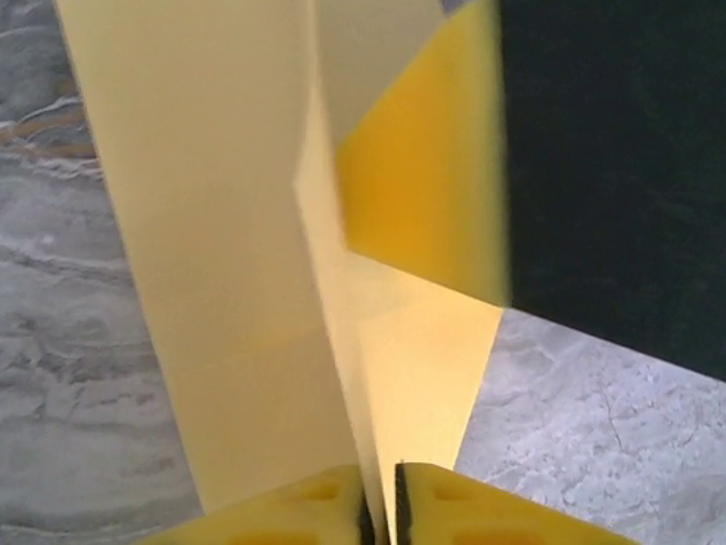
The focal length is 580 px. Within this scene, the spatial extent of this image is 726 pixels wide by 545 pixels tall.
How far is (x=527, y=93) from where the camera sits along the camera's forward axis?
62 mm

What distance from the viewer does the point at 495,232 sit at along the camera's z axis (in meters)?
0.06

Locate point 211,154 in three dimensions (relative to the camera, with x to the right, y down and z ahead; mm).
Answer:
(-30, -24, 116)

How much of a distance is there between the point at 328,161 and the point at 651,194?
84 millimetres

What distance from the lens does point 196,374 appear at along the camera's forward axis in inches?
4.31

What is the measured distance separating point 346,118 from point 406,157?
6.4cm

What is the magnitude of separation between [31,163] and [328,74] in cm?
6.6

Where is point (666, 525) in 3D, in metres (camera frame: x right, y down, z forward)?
(0.090, 0.075, 0.168)

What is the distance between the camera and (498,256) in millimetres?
64

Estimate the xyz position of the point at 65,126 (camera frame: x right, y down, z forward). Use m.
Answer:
(-0.054, -0.026, 0.106)

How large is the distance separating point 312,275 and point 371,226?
4.1 centimetres

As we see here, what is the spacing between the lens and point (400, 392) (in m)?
0.13

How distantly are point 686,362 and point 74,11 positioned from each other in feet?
0.38

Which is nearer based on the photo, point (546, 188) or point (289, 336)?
point (546, 188)

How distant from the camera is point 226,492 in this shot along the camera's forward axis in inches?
4.29

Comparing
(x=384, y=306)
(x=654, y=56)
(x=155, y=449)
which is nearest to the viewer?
(x=654, y=56)

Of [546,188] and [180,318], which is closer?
[546,188]

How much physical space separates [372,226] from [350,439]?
5.6cm

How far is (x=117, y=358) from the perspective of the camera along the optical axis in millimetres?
104

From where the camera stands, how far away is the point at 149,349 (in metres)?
0.11

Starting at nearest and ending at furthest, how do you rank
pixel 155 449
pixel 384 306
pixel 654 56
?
pixel 654 56 < pixel 155 449 < pixel 384 306

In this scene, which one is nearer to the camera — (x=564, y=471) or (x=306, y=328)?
(x=306, y=328)

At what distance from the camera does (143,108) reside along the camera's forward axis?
112 mm
